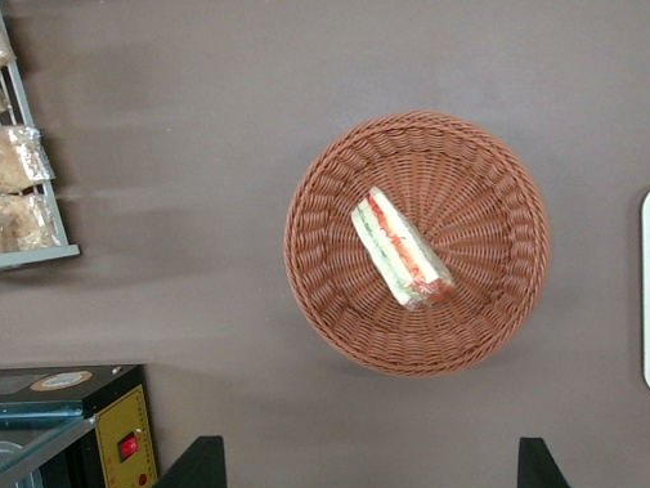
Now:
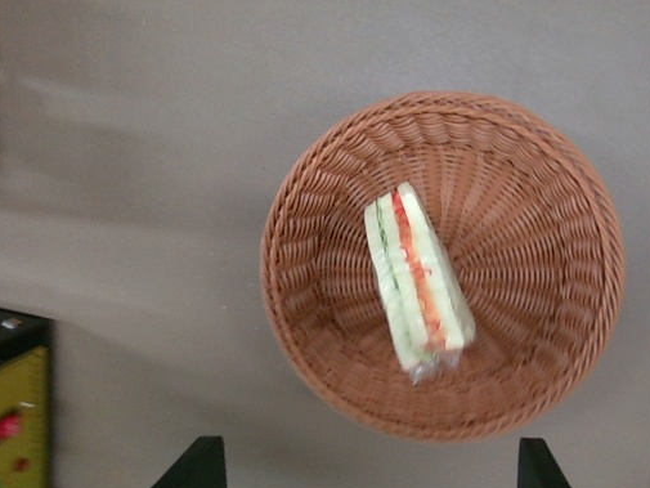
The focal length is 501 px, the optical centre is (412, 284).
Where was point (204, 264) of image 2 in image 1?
[245, 290]
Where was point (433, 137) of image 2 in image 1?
[384, 150]
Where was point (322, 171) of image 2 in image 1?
[314, 194]
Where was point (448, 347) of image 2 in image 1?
[428, 281]
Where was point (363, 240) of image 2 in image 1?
[355, 237]
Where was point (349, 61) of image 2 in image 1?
[314, 116]
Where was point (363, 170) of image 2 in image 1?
[343, 188]
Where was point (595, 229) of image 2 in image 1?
[514, 181]
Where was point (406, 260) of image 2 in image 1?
[386, 236]
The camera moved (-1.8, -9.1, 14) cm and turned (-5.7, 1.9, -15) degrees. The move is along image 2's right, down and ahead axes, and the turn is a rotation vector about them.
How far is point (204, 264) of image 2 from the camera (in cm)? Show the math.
Match in image 1: (245, 290)
Lens distortion: small
With the camera's turn undone = (245, 290) rotated by (5.7, -1.9, 15) degrees = (236, 194)
Disparity in y = 194 − 264 = -70 px
Pixels from centre = 194 − 284 = -90 px
Depth = (focal length × move down − pixels from centre × move ahead) / disparity = (501 × (-9.1) − (-90) × 14) / (-70) = (-4559.1 − (-1260)) / (-70) = -3299.1 / (-70) = 47.1 cm
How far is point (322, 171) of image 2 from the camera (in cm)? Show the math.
Match in image 1: (314, 194)
Lens distortion: small
With the camera's turn undone = (314, 194) rotated by (5.7, -1.9, 15) degrees = (328, 116)
Disparity in y = 116 − 171 = -55 px
Pixels from centre = 116 − 284 = -168 px
Depth = (focal length × move down − pixels from centre × move ahead) / disparity = (501 × (-9.1) − (-168) × 14) / (-55) = (-4559.1 − (-2352)) / (-55) = -2207.1 / (-55) = 40.1 cm
